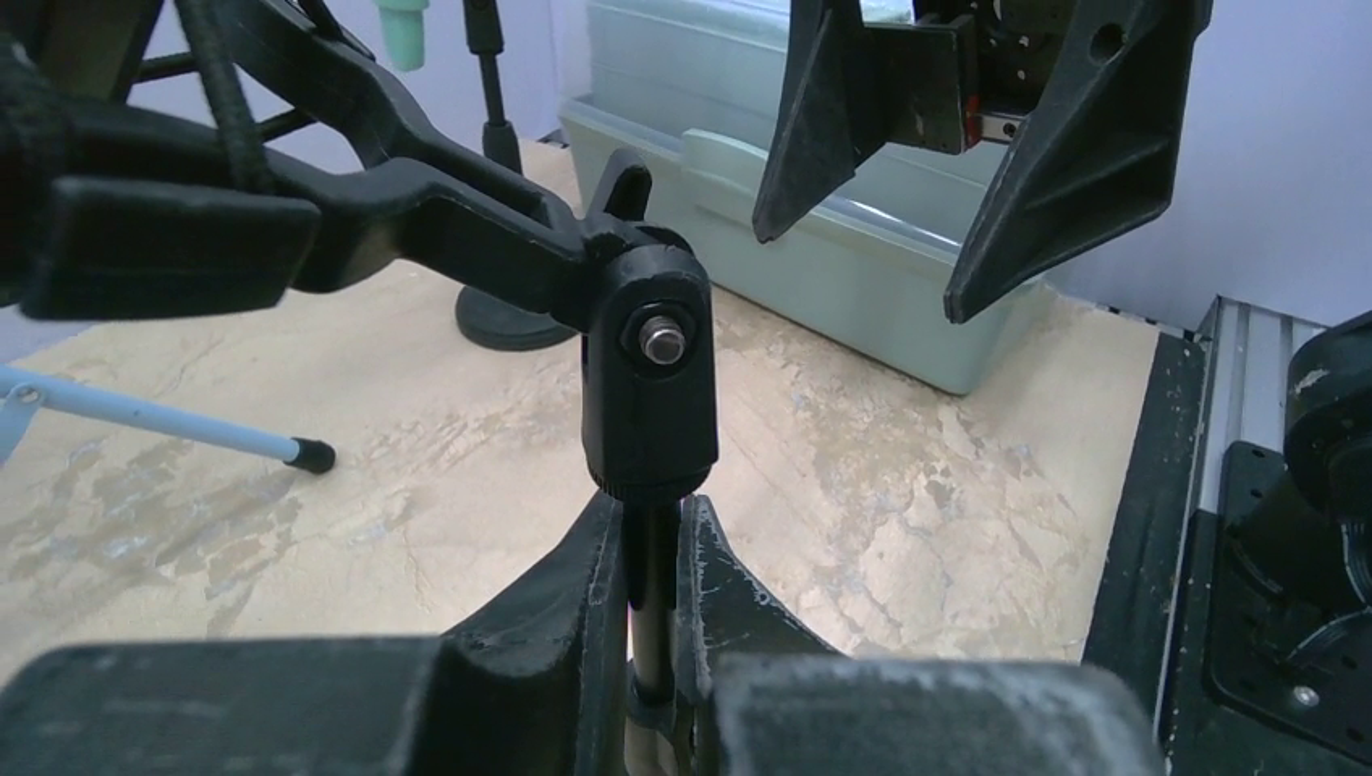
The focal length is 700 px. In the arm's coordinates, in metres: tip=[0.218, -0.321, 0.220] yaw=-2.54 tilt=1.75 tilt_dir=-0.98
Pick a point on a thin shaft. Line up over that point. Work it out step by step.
Thin shaft: at (649, 521)
Going straight down, the gripper lands at: (660, 506)
Error right in the picture ~ 0.000 m
Error up in the picture ~ -0.023 m
Picture right, in the arm's axes = (cos(yaw), sin(yaw)) = (cos(-2.54), sin(-2.54)) = (-0.824, -0.566)
Picture up, in the arm's axes = (-sin(yaw), cos(yaw)) = (0.566, -0.824)
Move = error right * picture right + error up * picture up = 0.000 * (-0.824, -0.566) + (-0.023) * (0.566, -0.824) = (-0.013, 0.019) m
New position = tip + move = (0.218, -0.321) + (-0.013, 0.019) = (0.205, -0.302) m
Distance to move = sqrt((-0.013)**2 + 0.019**2) = 0.023 m
Lined up before moving (within 0.02 m)? 0.023 >= 0.02, so no
